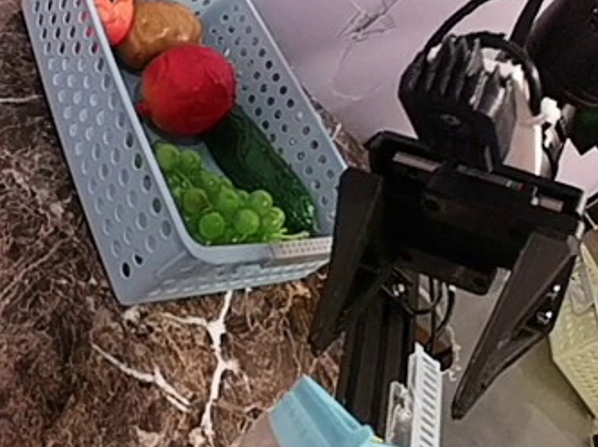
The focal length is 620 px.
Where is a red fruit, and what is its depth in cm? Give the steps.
Location: (187, 83)
Opposite edges: (153, 123), (220, 56)
Apparent size = √((220 − 153)² + (123 − 56)²) = 95 px
True size ≈ 7.2 cm
Distance = focal length × true size ÷ apparent size = 620 × 7.2 ÷ 95 = 47.0 cm
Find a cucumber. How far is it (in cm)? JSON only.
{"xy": [237, 146], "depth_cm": 50.1}
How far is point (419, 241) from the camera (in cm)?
29.1
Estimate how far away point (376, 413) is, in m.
0.475
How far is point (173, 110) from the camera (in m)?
0.446
